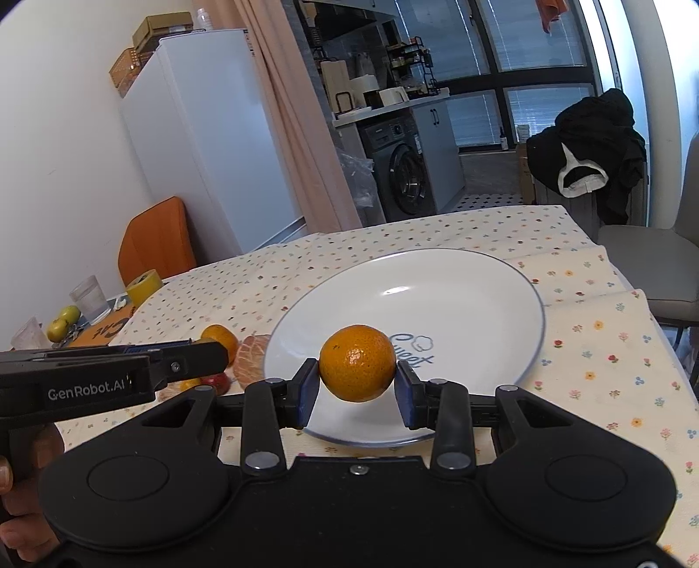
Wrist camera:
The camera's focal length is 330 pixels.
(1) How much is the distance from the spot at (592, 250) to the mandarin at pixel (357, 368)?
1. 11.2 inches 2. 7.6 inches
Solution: 1
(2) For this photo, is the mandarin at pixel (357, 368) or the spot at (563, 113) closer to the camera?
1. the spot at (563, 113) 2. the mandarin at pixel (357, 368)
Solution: 2
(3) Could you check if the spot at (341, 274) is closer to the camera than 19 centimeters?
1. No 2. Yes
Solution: 1
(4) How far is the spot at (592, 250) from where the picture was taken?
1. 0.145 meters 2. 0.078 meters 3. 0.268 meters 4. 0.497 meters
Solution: 3
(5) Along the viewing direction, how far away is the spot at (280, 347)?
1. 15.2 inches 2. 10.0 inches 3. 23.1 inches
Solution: 2
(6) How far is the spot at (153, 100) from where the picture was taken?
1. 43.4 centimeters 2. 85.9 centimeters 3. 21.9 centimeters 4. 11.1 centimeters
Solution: 2
